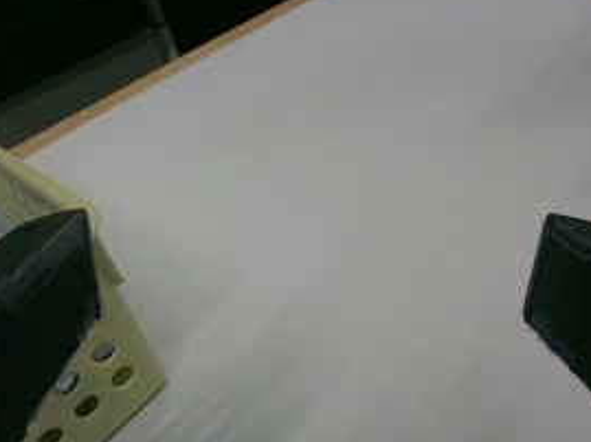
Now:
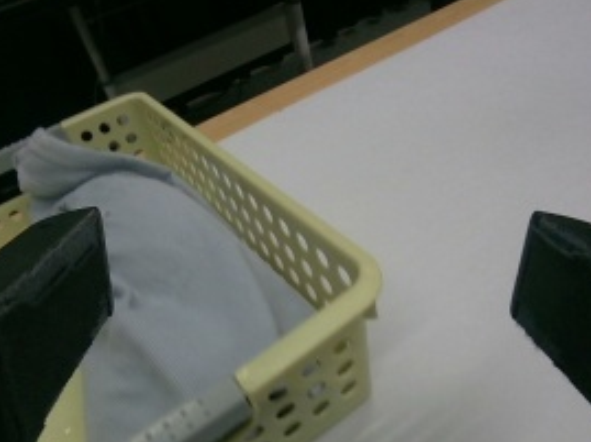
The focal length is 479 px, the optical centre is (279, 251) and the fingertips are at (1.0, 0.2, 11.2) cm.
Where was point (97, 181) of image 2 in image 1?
out of view
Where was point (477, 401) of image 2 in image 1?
[282, 365]
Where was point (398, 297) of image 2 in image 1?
[209, 271]
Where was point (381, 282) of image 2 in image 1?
[98, 228]
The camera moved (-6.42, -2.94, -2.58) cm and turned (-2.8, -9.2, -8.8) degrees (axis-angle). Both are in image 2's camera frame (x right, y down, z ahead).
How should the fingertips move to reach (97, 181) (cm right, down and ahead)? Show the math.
In image 1: out of view, so can't triangulate
Depth by eye ≈ 30.2 cm
Right of the camera = (x − centre x) × depth / focal length = (97 − 279) × 30.2 / 479 = -11.5 cm
Down from the camera = (y − centre y) × depth / focal length = (181 − 251) × 30.2 / 479 = -4.4 cm
From the fingertips = (right, down, depth) − fingertips = (-11.5, -4.4, 30.2) − (1.0, 0.2, 11.2) = (-12.5, -4.6, 19.0) cm
Between the fingers? no
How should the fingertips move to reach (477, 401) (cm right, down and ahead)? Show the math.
In image 1: (282, 365)
Lens distortion: small
Without the rotation = (282, 365) rotated by (2.8, 9.2, 8.8) degrees = (343, 347)
Parallax in x = 343 − 477 = -134 px
Pixels from centre = 343 − 279 = 64 px
Depth = (focal length × move right − pixels from centre × move ahead) / parallax = (479 × (-6.42) − 64 × (-2.58)) / (-134) = (-3075.18 − (-165.12)) / (-134) = -2910.06 / (-134) = 21.7 cm
Right of the camera = (x − centre x) × depth / focal length = (477 − 279) × 21.7 / 479 = 9.0 cm
Down from the camera = (y − centre y) × depth / focal length = (401 − 251) × 21.7 / 479 = 6.8 cm
From the fingertips = (right, down, depth) − fingertips = (9.0, 6.8, 21.7) − (1.0, 0.2, 11.2) = (8.0, 6.6, 10.5) cm
Between the fingers? no
